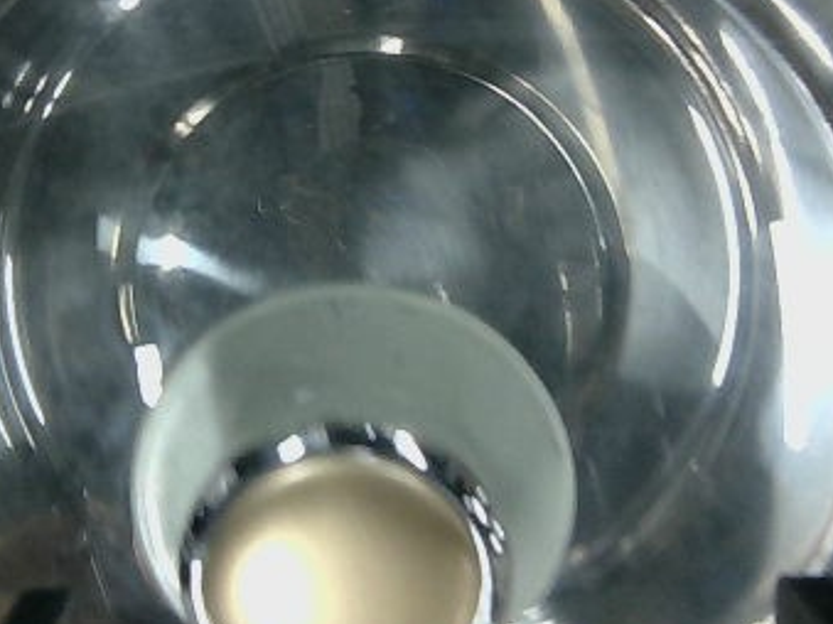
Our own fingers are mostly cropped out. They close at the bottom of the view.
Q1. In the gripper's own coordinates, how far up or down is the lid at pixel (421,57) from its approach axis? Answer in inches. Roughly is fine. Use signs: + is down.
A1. -3

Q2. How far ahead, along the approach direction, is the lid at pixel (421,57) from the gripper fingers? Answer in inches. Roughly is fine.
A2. 5

